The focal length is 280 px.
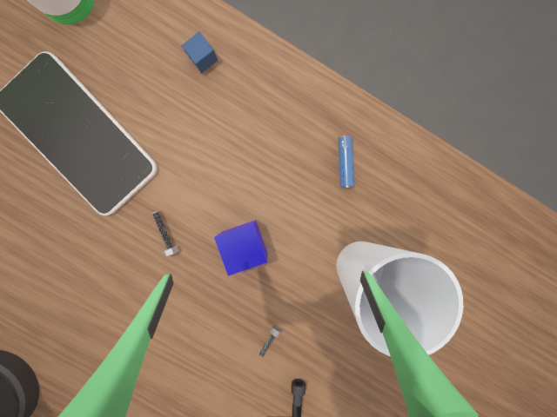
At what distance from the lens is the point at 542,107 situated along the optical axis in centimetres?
100.1

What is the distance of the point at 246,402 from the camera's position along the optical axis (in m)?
0.306

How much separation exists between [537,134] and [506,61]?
0.281 metres

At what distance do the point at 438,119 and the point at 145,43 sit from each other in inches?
39.80

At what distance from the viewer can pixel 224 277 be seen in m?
0.298

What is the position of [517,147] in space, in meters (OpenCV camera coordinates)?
(0.856, -0.220, 1.008)

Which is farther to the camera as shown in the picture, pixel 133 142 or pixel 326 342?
pixel 326 342

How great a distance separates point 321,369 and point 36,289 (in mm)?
314

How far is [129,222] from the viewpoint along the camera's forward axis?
292mm

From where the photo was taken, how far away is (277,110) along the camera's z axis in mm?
288

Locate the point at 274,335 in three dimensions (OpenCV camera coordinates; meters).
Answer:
(-0.004, 0.132, 0.290)

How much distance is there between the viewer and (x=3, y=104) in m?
0.275

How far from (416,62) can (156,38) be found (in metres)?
0.988

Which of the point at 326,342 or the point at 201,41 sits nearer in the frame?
the point at 201,41

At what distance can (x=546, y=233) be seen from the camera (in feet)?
0.987

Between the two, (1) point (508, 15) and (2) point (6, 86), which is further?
(1) point (508, 15)

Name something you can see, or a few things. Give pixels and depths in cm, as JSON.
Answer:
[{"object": "phone", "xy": [76, 134], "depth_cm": 27.8}, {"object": "cup", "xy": [406, 289], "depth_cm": 25.1}, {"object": "bolt", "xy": [164, 235], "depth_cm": 28.5}, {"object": "battery", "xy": [345, 161], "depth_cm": 27.9}, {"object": "block", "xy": [241, 248], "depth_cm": 25.8}, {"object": "cube", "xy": [199, 52], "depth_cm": 26.3}]

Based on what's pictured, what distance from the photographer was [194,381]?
0.996 ft
